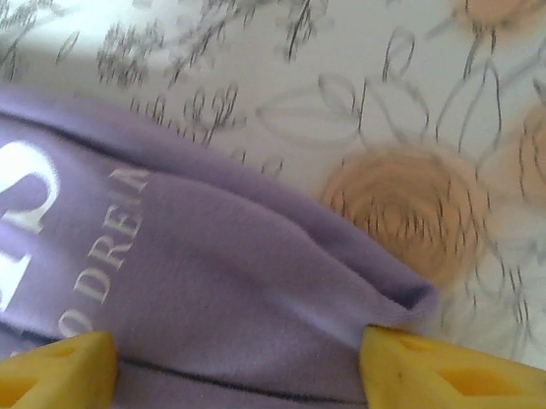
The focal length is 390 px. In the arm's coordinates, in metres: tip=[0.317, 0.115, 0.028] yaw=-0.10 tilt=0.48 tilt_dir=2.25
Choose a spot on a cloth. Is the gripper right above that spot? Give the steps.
Cloth: pixel (212, 241)
Where the gripper would land: (238, 347)
Error right in the picture ≈ -0.007 m
Error up in the picture ≈ 0.026 m
Picture right, in the arm's axes = (cos(yaw), sin(yaw)) = (cos(-0.10), sin(-0.10)) = (0.995, -0.100)
Picture up, in the arm's axes = (-sin(yaw), cos(yaw)) = (0.100, 0.995)
Move = error right × picture right + error up × picture up = -0.007 × (0.995, -0.100) + 0.026 × (0.100, 0.995) = (-0.004, 0.027) m
New position = tip + move = (0.317, 0.115) + (-0.004, 0.027) = (0.313, 0.142) m
Distance to move = √((-0.004)² + 0.027²) = 0.027 m
Lined up (within 0.02 m)? 0.027 ≥ 0.02, so no
